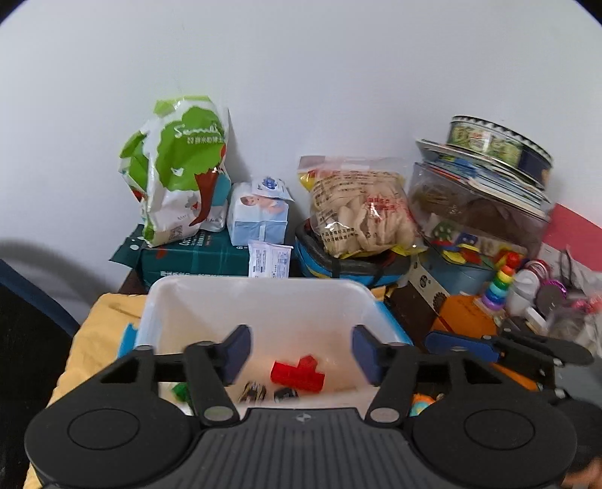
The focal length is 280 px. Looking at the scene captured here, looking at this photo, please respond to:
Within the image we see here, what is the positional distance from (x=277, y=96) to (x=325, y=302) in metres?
0.447

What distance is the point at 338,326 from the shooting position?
0.379 meters

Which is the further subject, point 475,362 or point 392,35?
point 392,35

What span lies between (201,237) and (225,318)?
234mm

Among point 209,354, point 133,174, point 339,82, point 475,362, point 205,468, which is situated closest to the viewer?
point 205,468

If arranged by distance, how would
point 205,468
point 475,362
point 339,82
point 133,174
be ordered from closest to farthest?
point 205,468
point 475,362
point 133,174
point 339,82

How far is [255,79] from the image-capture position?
1.613 feet

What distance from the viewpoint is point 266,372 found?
14.72 inches

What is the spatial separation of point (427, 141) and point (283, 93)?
35.8 centimetres

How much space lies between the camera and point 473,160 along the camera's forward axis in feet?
1.368

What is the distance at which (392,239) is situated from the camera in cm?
53.5

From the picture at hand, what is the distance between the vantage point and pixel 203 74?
0.461 meters

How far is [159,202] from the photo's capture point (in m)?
0.417

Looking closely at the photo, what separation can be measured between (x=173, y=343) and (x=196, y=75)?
0.519 meters

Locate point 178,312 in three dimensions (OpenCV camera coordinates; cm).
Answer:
(-14.1, 5.1, 30.0)

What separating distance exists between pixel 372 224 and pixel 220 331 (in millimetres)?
335

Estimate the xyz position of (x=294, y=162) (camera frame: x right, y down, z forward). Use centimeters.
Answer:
(-1.4, -23.7, 60.5)

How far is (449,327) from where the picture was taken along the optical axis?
0.479 meters

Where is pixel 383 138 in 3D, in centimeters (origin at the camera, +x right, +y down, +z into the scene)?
(19.8, -31.0, 60.8)

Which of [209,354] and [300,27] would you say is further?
[300,27]

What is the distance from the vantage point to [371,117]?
22.69 inches

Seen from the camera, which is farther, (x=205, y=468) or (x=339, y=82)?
(x=339, y=82)

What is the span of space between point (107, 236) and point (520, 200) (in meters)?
0.919
